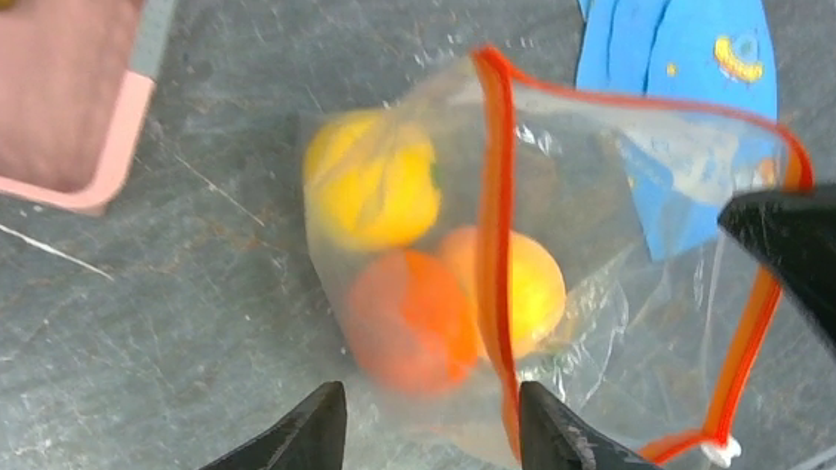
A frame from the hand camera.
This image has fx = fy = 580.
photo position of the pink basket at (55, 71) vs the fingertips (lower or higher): Higher.
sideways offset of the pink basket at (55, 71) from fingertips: Left 20 cm.
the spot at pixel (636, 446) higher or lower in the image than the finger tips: Lower.
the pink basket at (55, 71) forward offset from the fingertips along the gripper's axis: 22 cm.
